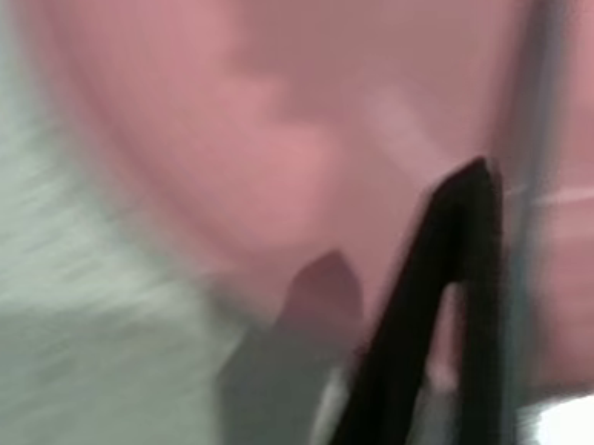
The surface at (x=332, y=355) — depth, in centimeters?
19.5 centimetres
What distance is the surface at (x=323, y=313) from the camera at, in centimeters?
18.7 centimetres
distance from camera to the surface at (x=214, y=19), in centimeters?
20.4 centimetres
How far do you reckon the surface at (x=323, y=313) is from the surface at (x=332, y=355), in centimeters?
1.2 centimetres
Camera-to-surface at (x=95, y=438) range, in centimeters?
19.4 centimetres
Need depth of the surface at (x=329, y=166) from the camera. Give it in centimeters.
19.7 centimetres
